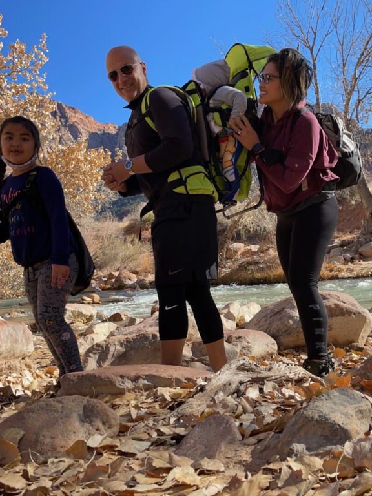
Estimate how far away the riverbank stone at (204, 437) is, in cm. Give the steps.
Endpoints: (178, 455), (233, 418)
Real span: about 22.5 cm
Span in pixels = sqrt((233 - 178)^2 + (455 - 418)^2) = 66 px
Focal length: about 490 px
Distance = focal length * real span / span in pixels = 490 * 22.5 / 66 = 167.0 cm
